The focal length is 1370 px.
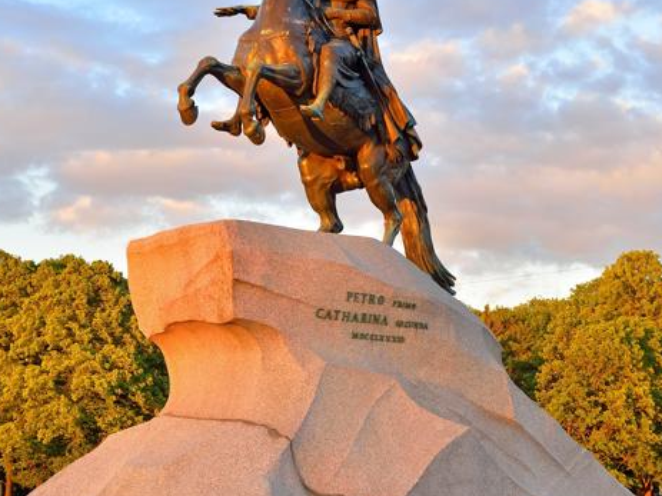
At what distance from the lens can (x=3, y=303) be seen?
51.0 m

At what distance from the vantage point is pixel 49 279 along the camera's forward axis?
50.2 m

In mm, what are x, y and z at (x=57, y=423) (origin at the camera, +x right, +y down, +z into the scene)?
(-9324, 6002, 46821)

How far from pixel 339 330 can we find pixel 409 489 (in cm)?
181

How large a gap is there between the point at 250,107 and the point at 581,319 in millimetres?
46852

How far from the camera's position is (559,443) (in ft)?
51.1

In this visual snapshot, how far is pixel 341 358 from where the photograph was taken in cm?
1420

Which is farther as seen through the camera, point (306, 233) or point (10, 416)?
point (10, 416)

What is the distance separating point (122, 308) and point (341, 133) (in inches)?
1309

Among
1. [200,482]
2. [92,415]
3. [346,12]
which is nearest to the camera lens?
[200,482]

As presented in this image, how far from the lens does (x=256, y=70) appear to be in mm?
15411

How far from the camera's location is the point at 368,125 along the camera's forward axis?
665 inches

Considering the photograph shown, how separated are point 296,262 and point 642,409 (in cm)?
4273

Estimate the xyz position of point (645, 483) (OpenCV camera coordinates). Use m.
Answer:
(13.16, 9.87, 57.74)

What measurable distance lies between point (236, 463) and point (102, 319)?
36255mm

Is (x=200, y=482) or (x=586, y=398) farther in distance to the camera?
(x=586, y=398)

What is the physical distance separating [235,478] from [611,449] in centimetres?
4324

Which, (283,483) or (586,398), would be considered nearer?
(283,483)

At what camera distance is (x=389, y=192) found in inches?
682

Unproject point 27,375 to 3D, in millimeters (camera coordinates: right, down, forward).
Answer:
(-10597, 4447, 47910)

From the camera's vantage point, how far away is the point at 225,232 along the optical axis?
1379 centimetres

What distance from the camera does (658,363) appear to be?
5683 centimetres

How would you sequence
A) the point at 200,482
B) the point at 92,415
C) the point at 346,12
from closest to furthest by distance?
1. the point at 200,482
2. the point at 346,12
3. the point at 92,415
